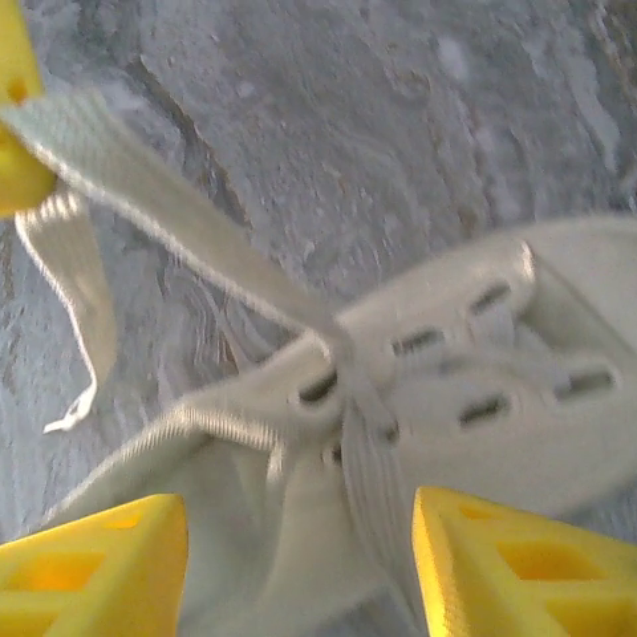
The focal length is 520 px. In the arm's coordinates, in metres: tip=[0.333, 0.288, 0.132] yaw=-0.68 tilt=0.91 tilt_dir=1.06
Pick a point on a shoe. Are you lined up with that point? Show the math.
Shoe: at (526, 372)
Going straight down, the gripper lands at: (331, 528)
Gap right in the picture ≈ 0.052 m
Gap up in the picture ≈ 0.039 m
Picture right, in the arm's axes = (cos(yaw), sin(yaw)) = (cos(-0.68), sin(-0.68)) = (0.778, -0.629)
Picture up, in the arm's axes = (-sin(yaw), cos(yaw)) = (0.629, 0.778)
Move = gap right × picture right + gap up × picture up = 0.052 × (0.778, -0.629) + 0.039 × (0.629, 0.778) = (0.065, -0.002) m
New position = tip + move = (0.333, 0.288) + (0.065, -0.002) = (0.398, 0.286) m
Distance to move = √(0.065² + (-0.002)²) = 0.065 m
Lined up (within 0.02 m)? 0.065 ≥ 0.02, so no
